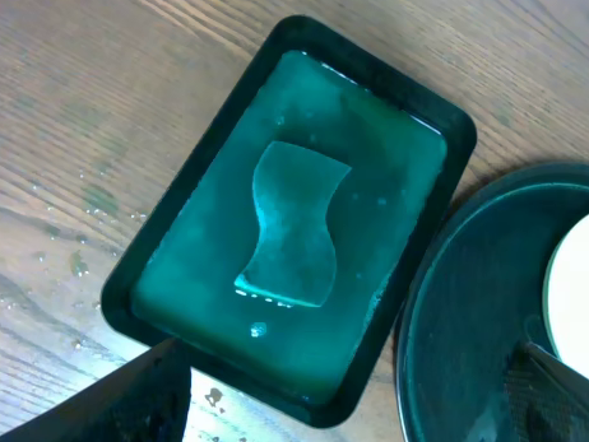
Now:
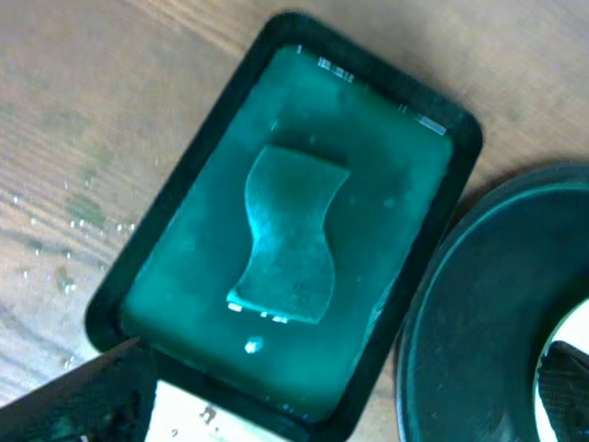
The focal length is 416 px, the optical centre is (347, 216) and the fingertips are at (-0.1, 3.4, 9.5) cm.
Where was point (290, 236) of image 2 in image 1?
[295, 226]
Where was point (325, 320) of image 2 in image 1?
[327, 305]
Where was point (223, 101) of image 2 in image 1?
[233, 99]
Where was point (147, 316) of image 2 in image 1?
[157, 300]
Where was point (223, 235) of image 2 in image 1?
[230, 224]
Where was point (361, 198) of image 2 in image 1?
[361, 192]
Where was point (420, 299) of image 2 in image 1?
[416, 289]
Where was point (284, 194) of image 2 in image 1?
[290, 186]
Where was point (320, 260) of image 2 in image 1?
[323, 249]
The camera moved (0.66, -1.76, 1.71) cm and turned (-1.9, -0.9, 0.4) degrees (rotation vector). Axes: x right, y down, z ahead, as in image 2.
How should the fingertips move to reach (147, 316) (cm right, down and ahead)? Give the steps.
In image 1: (157, 300)
Lens distortion: small
With the camera's turn undone = (157, 300) rotated by (1.9, 0.9, -0.4) degrees = (167, 286)
Disparity in y = 286 - 316 = -30 px
Pixels from centre = 286 - 216 = 70 px
Depth = (focal length · move down - pixels from centre · move ahead) / disparity = (416 · (-1.76) - 70 · 1.71) / (-30) = (-732.16 - 119.7) / (-30) = -851.86 / (-30) = 28.4 cm
Right of the camera ≈ -13.8 cm
Down from the camera ≈ 6.9 cm
Offset = (right, down, depth) - fingertips = (-13.8, 6.9, 28.4) - (-0.1, 3.4, 9.5) = (-13.7, 3.5, 18.9) cm
Between the fingers? no
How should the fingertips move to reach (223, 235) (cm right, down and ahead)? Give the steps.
In image 1: (230, 224)
Lens distortion: small
With the camera's turn undone = (230, 224) rotated by (1.9, 0.9, -0.4) degrees = (237, 211)
Disparity in y = 211 - 235 = -24 px
Pixels from centre = 211 - 216 = -5 px
Depth = (focal length · move down - pixels from centre · move ahead) / disparity = (416 · (-1.76) - (-5) · 1.71) / (-24) = (-732.16 - (-8.55)) / (-24) = -723.61 / (-24) = 30.2 cm
Right of the camera = (x - centre x) · depth / focal length = (223 - 347) · 30.2 / 416 = -9.0 cm
Down from the camera = (y - centre y) · depth / focal length = (235 - 216) · 30.2 / 416 = 1.4 cm
Offset = (right, down, depth) - fingertips = (-9.0, 1.4, 30.2) - (-0.1, 3.4, 9.5) = (-8.9, -2.0, 20.7) cm
Between the fingers? no
